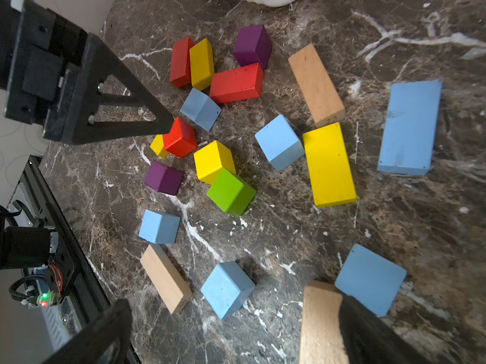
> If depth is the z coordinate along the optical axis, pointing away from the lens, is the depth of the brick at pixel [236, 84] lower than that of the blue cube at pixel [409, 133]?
No.
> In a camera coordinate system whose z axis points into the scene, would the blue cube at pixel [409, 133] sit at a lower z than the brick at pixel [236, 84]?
Yes.
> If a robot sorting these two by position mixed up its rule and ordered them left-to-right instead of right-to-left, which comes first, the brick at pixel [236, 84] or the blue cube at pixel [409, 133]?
The brick.
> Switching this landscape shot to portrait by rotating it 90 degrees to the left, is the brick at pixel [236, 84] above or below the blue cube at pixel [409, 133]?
Below.
